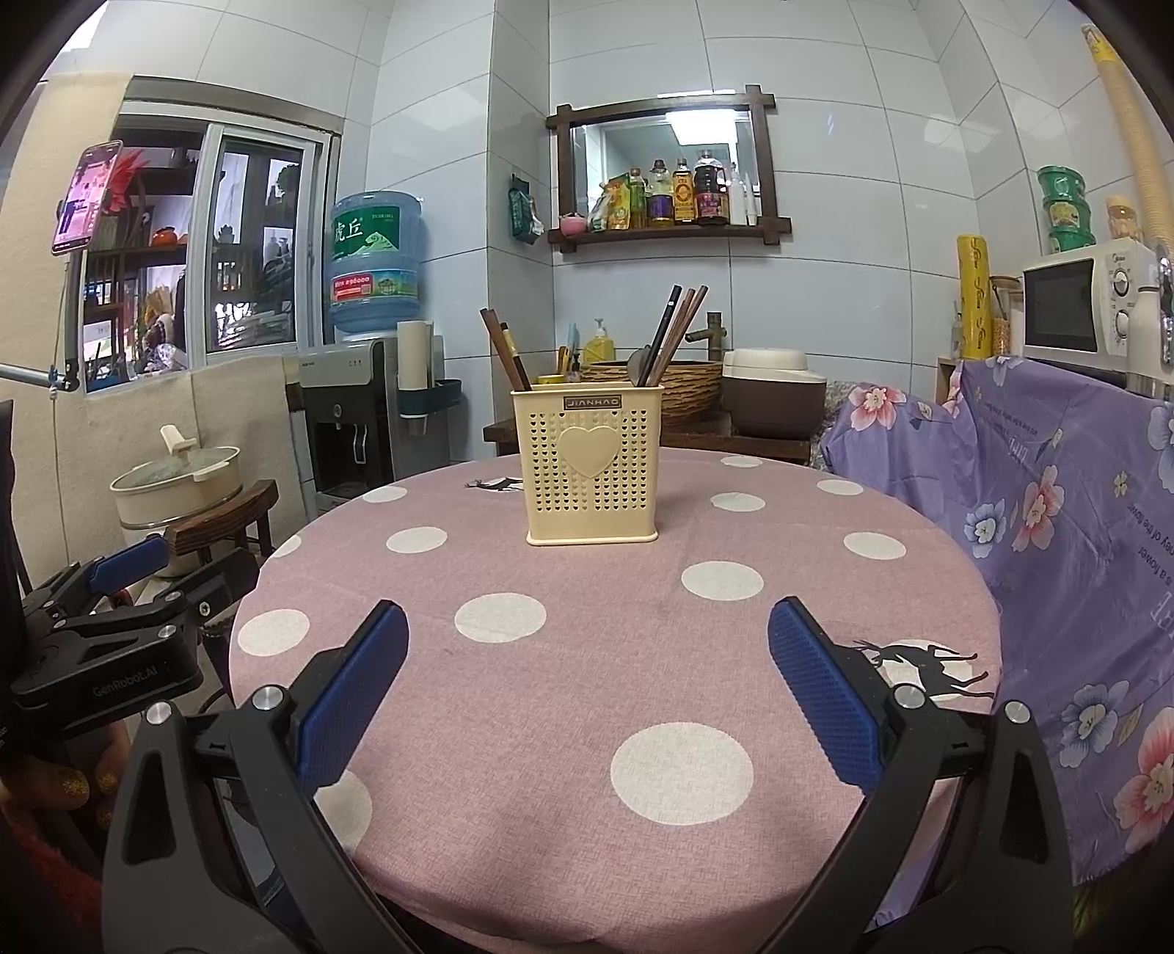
What displacement of the cream perforated utensil holder @ (593, 463), in camera-frame left/right, up/down and forward/back, would make it coincide with the spoon @ (640, 362)?
0.048 m right, 0.102 m up, 0.014 m forward
Does the cream perforated utensil holder @ (593, 463) measure under 0.2 m across?
yep
